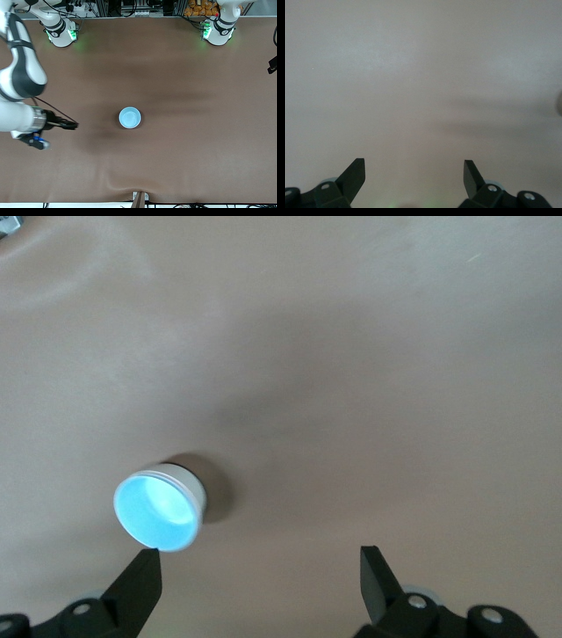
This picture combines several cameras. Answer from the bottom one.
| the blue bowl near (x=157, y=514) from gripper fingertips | 39 cm |
